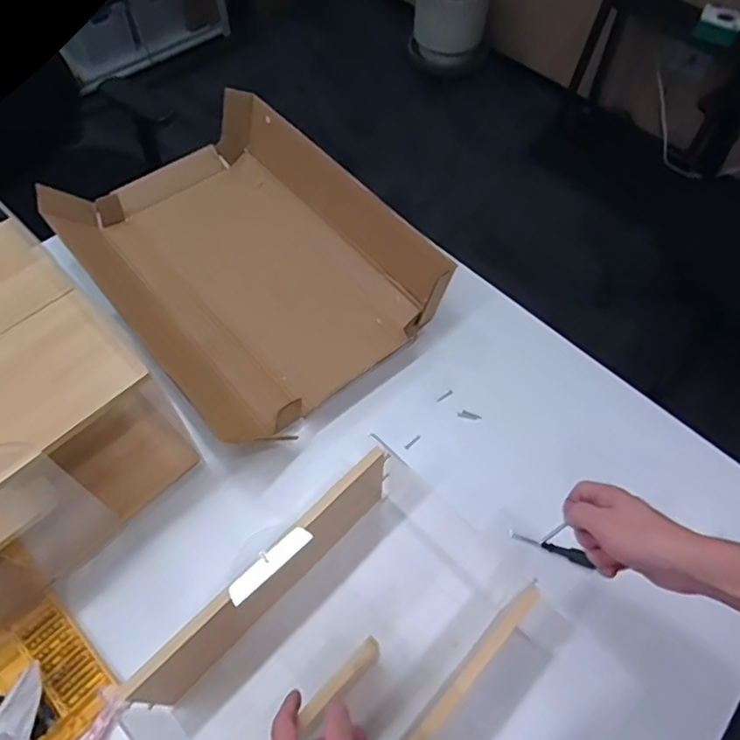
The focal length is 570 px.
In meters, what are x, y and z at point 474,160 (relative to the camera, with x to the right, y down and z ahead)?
(0.335, -0.671, 1.841)

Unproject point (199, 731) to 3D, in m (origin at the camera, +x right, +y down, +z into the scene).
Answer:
(-0.186, 0.396, 0.629)

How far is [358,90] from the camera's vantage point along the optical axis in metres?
2.11

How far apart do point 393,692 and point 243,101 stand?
927 millimetres

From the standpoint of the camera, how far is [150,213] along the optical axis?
1.00 metres

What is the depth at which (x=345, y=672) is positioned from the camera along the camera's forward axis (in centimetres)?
53.1

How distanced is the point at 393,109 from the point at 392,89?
2.83 inches

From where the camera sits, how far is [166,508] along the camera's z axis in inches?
29.54

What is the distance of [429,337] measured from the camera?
0.89 metres

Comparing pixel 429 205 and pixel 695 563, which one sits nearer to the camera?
pixel 695 563

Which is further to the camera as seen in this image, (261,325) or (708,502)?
(261,325)

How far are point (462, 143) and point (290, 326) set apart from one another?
1291 mm

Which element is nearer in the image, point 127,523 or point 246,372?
point 127,523

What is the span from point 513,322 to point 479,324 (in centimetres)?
5.2

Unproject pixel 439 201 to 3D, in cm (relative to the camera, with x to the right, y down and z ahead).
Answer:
(23.1, -55.9, 190.8)

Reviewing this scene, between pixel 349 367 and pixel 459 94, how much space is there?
57.55 inches

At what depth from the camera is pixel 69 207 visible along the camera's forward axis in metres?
0.93

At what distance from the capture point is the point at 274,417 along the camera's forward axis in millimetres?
807

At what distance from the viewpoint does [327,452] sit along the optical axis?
79.8 centimetres

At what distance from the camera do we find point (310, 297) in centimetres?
92.0

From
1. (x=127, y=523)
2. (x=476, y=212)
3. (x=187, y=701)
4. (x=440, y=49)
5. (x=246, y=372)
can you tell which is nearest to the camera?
(x=187, y=701)

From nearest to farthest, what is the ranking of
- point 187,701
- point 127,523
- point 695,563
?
point 695,563
point 187,701
point 127,523

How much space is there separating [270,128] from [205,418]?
0.54 metres
